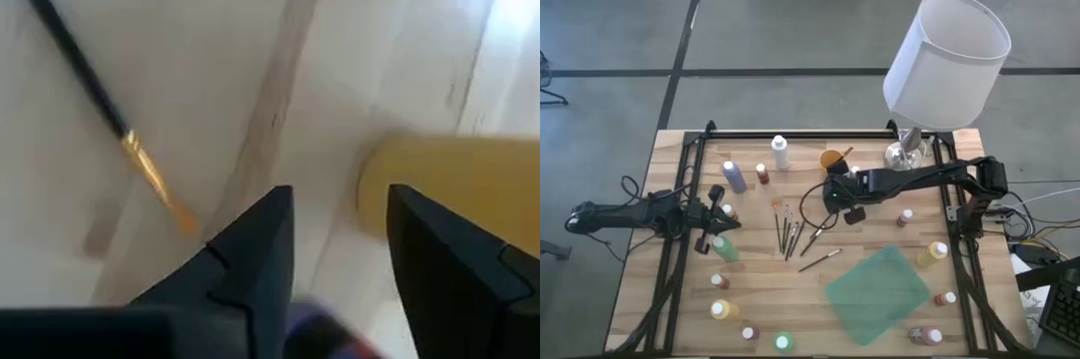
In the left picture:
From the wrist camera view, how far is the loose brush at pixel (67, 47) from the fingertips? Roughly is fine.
101 millimeters.

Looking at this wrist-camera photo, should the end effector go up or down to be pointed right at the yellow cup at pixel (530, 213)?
Down.

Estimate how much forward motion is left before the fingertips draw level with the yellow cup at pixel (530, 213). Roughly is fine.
25 millimeters.

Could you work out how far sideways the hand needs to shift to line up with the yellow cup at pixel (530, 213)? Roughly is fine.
54 millimeters to the right.

